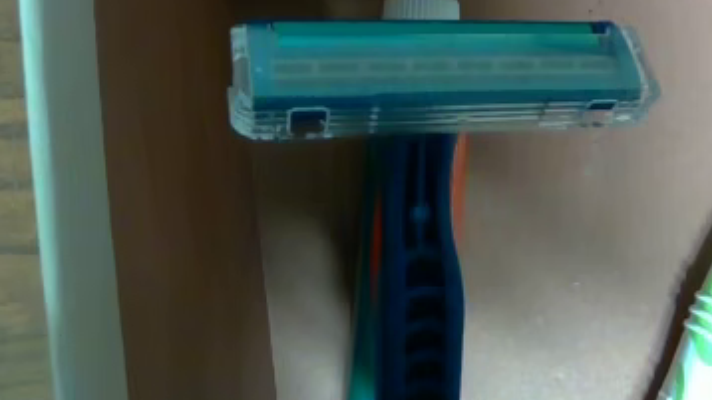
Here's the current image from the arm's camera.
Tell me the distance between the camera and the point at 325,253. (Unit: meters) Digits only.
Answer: 0.145
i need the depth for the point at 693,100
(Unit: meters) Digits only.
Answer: 0.144
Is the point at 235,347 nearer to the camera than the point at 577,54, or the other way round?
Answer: point at 577,54
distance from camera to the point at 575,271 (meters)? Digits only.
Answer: 0.146
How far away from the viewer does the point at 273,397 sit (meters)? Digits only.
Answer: 0.141
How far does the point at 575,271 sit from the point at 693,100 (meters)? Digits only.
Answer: 0.048
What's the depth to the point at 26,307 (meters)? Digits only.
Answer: 0.151
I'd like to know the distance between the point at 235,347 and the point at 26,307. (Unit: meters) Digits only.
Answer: 0.067
